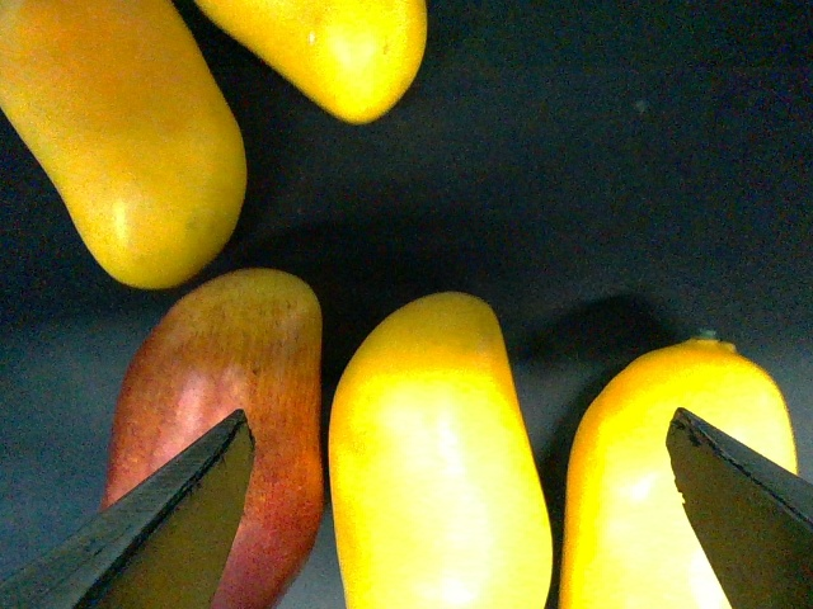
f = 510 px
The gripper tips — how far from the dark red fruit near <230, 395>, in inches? roughly 2.6 inches
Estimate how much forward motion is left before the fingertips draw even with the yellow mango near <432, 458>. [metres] roughly 0.019 metres
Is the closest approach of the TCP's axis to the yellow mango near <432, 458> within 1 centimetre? no
